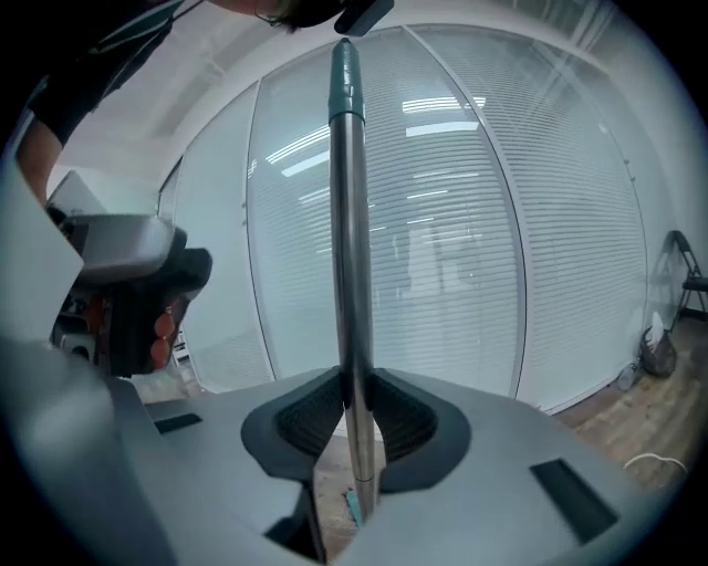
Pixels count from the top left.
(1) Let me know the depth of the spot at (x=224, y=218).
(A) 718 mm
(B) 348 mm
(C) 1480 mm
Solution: A
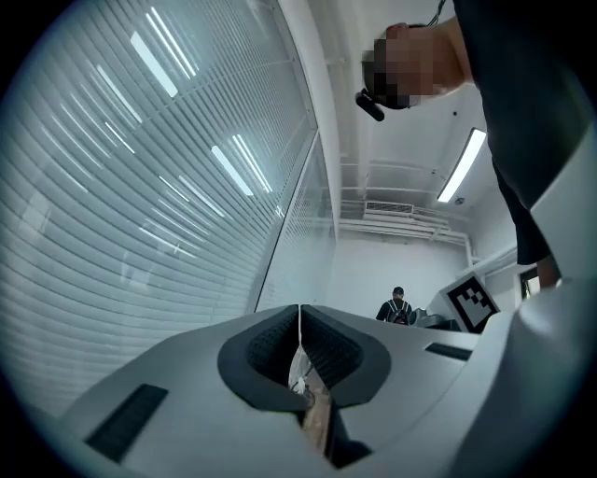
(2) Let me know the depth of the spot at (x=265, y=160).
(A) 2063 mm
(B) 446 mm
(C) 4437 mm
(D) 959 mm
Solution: B
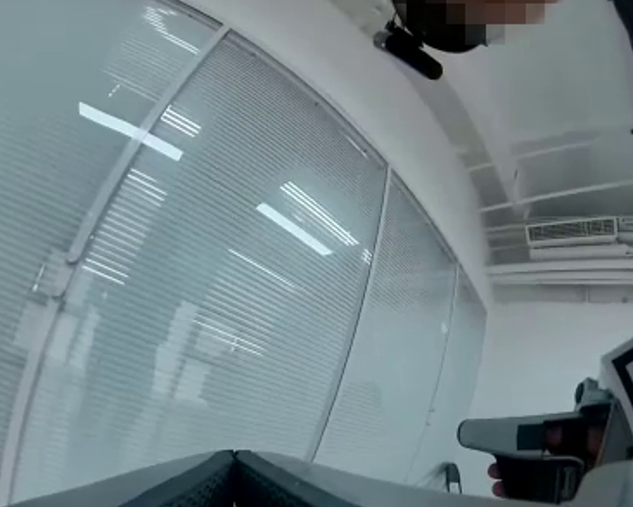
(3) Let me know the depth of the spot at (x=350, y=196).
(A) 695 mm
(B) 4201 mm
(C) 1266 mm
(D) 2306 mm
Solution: C
